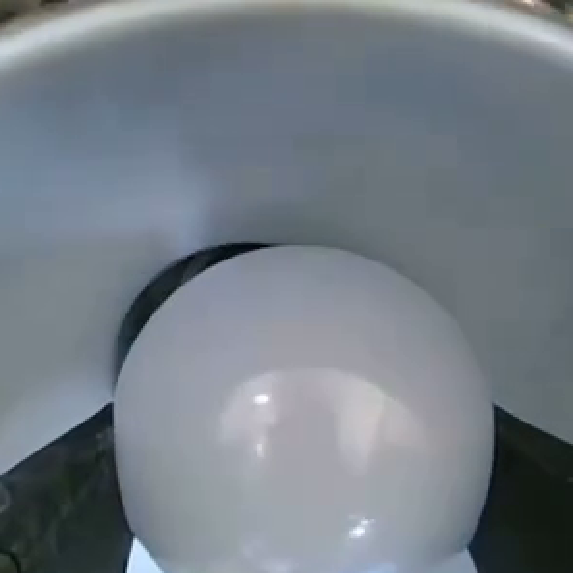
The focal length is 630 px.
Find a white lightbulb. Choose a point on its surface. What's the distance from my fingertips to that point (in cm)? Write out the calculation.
Where the fingertips would meet: at (303, 437), depth: about 10.9 cm
White lightbulb: at (298, 444), depth: about 7.5 cm
Forward = object depth - fingertip depth = 7.5 - 10.9 = -3.4 cm
Right of the fingertips: about -0.4 cm
Down from the fingertips: about -0.5 cm
Distance = sqrt(forward^2 + right^2 + down^2) = sqrt((-3.4)^2 + (-0.4)^2 + (-0.5)^2) = 3.5 cm
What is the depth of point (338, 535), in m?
0.08
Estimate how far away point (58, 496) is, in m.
0.07
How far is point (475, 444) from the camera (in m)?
0.08
